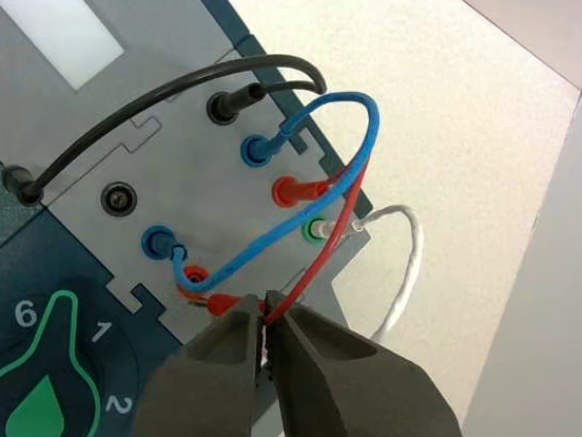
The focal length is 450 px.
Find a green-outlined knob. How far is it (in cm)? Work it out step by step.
Location: (36, 404)
Edges: (10, 362), (96, 428)
Apparent span = √((96 - 10)² + (428 - 362)²) = 108 px
Physical span ≈ 3.8 cm
Depth = focal length · physical span / apparent span = 450 · 3.8 / 108 = 15.8 cm
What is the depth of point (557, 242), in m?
0.365
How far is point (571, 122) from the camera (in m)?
0.389
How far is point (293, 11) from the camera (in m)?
0.286
